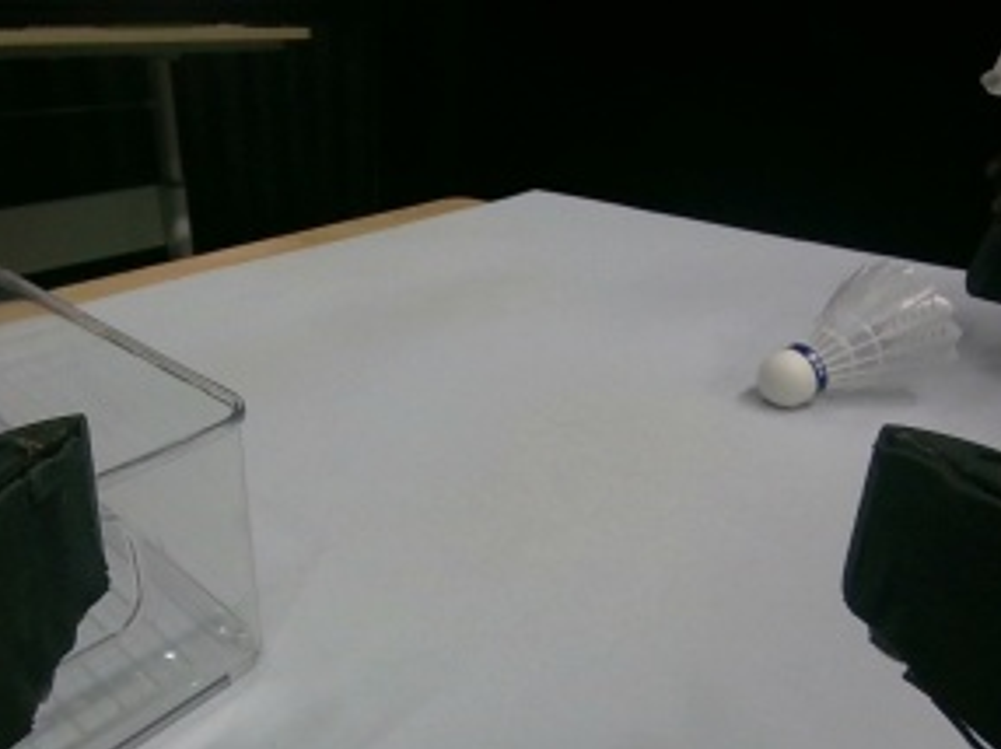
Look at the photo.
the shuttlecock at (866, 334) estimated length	91 mm.
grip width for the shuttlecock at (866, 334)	50 mm.
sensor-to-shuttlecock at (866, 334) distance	349 mm.
